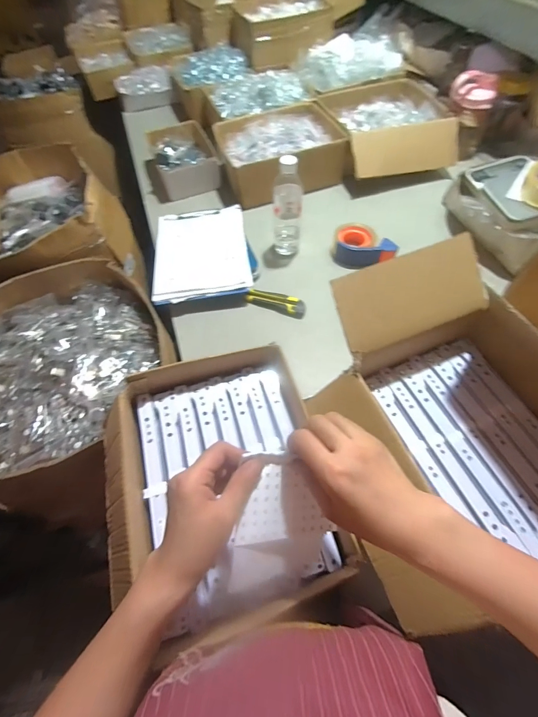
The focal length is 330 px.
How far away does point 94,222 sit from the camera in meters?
0.77

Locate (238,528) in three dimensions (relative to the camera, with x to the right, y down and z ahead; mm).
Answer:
(-31, 173, 347)

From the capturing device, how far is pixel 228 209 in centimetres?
86.6

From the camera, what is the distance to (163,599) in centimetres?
29.5

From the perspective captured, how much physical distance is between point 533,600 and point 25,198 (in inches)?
54.29

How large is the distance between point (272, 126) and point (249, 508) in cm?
104.0

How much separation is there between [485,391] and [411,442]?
0.506 feet

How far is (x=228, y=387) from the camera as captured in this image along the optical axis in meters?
0.54

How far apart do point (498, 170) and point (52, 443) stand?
1133mm

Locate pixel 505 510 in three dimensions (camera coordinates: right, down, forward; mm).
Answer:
(310, 198, 455)

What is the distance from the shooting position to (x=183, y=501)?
1.006 ft

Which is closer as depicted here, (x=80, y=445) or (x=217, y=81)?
(x=80, y=445)

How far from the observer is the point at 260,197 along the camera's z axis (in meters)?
0.91

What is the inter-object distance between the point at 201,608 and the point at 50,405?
441 millimetres

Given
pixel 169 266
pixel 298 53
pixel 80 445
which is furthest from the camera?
pixel 298 53

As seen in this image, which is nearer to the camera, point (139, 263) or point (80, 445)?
point (80, 445)

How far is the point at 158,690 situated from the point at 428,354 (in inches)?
21.28

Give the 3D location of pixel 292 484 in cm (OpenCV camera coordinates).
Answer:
(2.6, 13.8, 37.3)

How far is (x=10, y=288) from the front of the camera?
2.376ft

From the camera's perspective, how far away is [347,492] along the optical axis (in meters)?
0.29

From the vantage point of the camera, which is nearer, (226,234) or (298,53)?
(226,234)

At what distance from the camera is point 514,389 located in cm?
53.2

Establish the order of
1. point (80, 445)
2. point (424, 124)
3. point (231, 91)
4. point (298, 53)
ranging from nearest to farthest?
point (80, 445) → point (424, 124) → point (231, 91) → point (298, 53)
